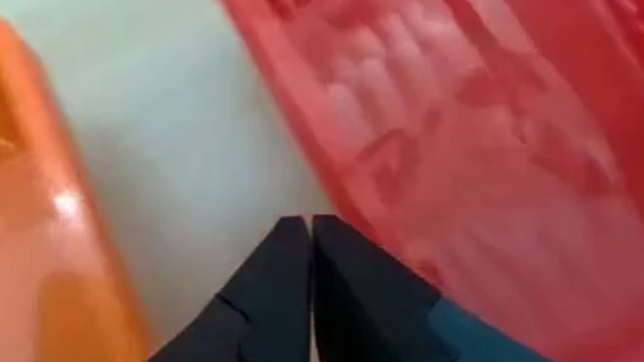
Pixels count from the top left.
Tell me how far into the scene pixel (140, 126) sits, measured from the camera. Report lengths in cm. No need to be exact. 20 cm
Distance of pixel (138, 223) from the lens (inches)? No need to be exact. 8 in
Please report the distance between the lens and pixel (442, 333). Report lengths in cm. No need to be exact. 7 cm
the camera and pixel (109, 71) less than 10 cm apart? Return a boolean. false
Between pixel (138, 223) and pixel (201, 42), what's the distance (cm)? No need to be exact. 6 cm
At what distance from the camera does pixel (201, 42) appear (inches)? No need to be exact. 8 in
